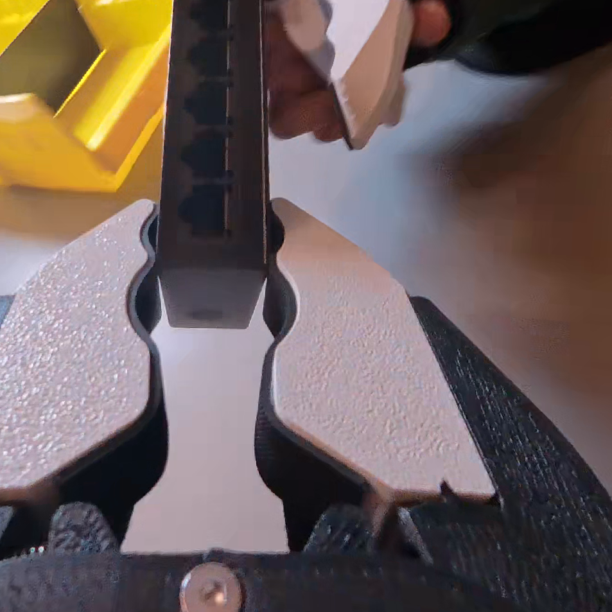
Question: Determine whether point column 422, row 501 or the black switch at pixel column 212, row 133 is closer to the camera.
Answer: point column 422, row 501

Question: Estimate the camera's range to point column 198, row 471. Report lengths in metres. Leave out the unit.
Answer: 0.249

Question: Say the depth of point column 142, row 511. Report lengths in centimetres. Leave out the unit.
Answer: 24.4

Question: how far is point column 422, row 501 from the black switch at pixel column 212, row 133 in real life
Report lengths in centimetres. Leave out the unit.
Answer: 8.2

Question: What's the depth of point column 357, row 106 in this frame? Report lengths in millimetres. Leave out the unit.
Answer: 160

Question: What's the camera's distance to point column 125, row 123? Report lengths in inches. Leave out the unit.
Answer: 13.2

